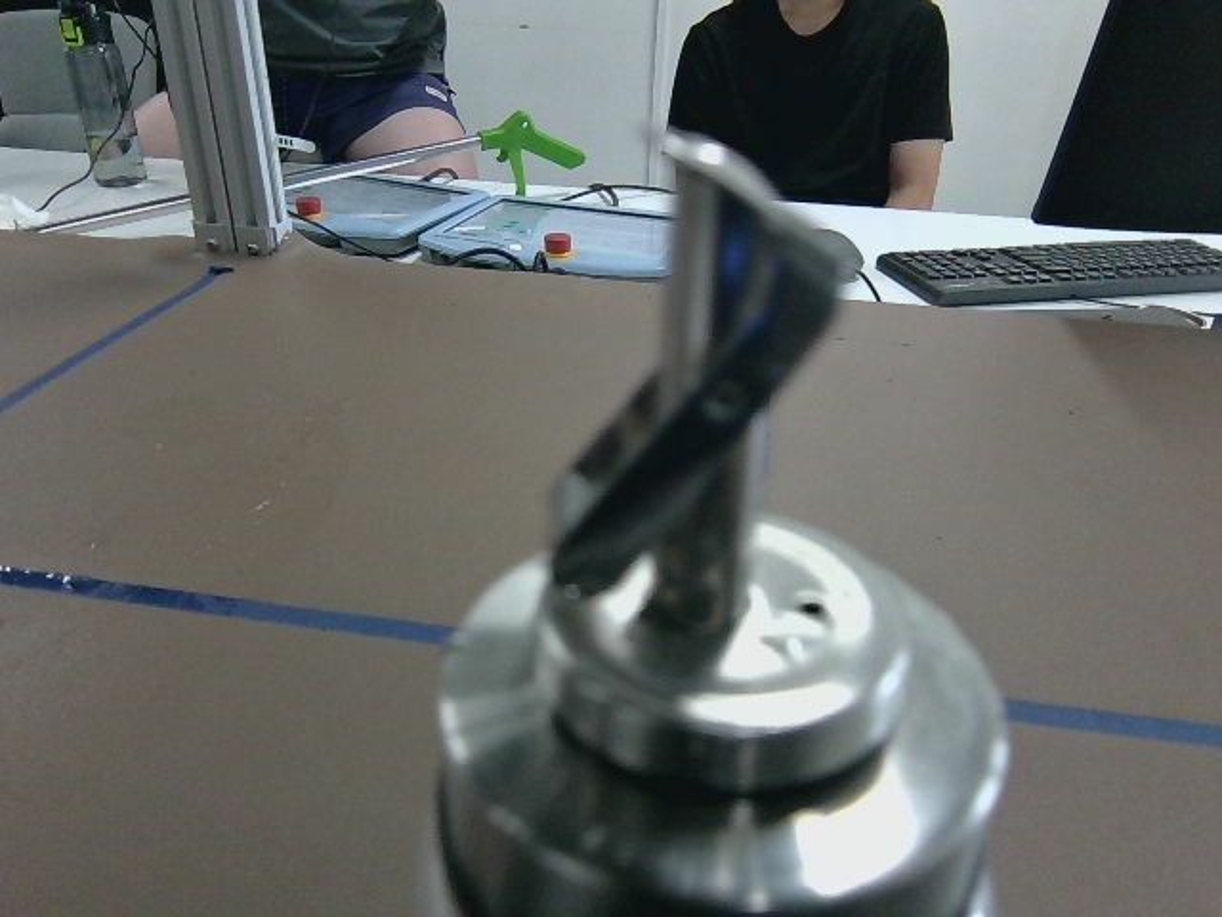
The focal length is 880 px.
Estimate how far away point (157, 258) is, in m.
0.673
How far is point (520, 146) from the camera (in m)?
1.193
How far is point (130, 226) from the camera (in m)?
1.019
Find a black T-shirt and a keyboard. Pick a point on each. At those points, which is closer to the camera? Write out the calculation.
Black T-shirt: at (816, 106), depth: about 145.9 cm
Keyboard: at (1148, 266), depth: about 100.8 cm
Depths: 100.8 < 145.9
Closer to the camera: keyboard
